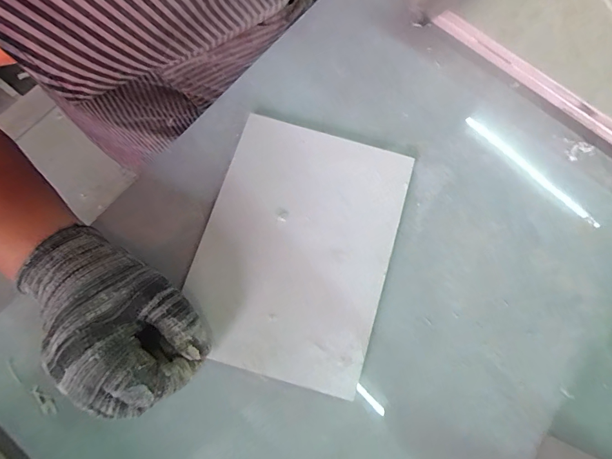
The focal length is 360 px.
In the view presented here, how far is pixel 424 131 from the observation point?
0.32 m

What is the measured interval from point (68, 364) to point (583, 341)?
1.201ft

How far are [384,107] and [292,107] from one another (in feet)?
0.27

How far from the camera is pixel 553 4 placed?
316 millimetres

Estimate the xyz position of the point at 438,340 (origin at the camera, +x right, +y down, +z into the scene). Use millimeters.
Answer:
(106, 89, 285)

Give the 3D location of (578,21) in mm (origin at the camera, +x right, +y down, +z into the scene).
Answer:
(243, -185, 312)

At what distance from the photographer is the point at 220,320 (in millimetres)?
283

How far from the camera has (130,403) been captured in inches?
8.85

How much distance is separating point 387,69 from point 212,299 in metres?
0.26

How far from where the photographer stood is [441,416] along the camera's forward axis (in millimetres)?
271

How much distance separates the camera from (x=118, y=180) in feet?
4.31

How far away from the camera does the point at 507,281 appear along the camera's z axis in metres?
0.29

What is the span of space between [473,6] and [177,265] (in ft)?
1.10

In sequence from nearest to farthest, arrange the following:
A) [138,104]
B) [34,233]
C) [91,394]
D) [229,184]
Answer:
[91,394]
[34,233]
[229,184]
[138,104]

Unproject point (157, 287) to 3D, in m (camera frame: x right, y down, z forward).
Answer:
(-0.099, 0.039, 0.252)

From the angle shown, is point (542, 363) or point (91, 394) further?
point (542, 363)

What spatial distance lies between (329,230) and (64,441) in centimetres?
24.2

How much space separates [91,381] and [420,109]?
12.71 inches

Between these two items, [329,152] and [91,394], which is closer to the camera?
[91,394]

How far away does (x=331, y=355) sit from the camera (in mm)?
277

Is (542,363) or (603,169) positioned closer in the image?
(542,363)

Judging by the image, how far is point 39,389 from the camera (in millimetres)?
276

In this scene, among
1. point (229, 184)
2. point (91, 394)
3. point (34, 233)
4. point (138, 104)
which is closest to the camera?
point (91, 394)
